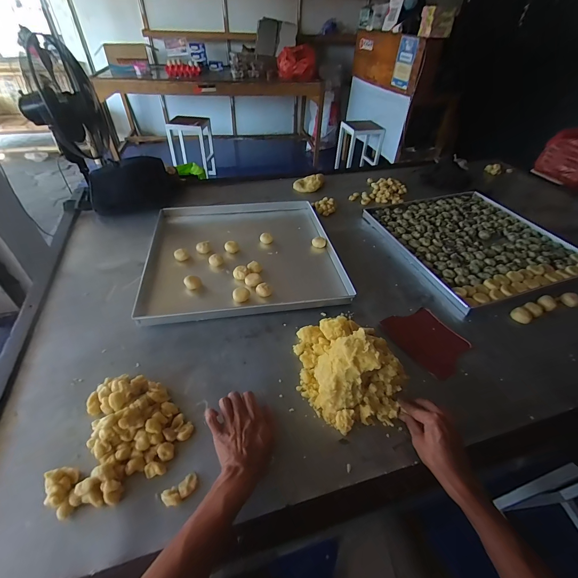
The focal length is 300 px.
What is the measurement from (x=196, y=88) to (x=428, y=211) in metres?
2.25

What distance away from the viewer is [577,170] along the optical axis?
6.524ft

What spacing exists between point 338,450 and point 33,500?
0.45 m

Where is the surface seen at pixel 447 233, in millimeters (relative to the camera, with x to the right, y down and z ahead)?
(513, -178, 969)

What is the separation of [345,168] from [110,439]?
2742 mm

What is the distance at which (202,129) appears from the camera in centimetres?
241.8

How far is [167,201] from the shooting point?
105.3cm

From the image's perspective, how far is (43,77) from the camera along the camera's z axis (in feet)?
3.70

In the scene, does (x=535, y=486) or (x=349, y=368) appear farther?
(x=535, y=486)

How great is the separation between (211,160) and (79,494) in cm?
267.9

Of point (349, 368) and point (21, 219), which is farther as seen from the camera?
point (21, 219)

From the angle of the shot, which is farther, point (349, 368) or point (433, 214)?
point (433, 214)

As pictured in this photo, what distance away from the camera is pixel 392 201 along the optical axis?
1.14 metres

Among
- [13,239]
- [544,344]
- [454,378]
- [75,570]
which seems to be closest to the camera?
[75,570]

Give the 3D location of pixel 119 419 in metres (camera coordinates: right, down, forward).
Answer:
(-0.271, 0.209, 0.478)

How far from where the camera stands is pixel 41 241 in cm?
143.3

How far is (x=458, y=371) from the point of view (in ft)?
2.02

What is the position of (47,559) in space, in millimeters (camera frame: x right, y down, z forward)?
(-309, 346, 384)

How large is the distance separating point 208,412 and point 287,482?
0.16 meters

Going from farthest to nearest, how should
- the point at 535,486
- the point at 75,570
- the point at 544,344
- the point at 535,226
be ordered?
the point at 535,226 > the point at 535,486 > the point at 544,344 > the point at 75,570

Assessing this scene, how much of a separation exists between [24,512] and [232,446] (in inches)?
11.65

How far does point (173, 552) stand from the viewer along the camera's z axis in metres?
0.32

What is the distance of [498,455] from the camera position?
691mm
